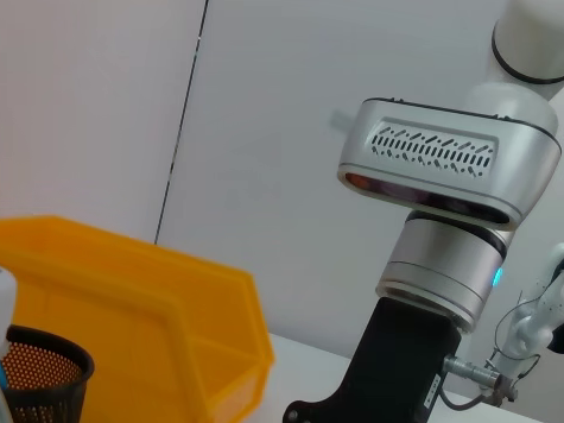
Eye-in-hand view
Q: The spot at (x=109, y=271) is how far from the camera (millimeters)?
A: 560 mm
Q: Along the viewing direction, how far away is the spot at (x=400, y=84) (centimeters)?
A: 82.2 cm
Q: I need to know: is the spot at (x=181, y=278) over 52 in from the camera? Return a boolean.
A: False
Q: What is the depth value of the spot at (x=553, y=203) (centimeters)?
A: 232.2 cm
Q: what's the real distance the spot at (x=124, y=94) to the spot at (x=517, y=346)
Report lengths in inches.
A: 56.3 in
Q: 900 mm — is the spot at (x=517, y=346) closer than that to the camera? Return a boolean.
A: False
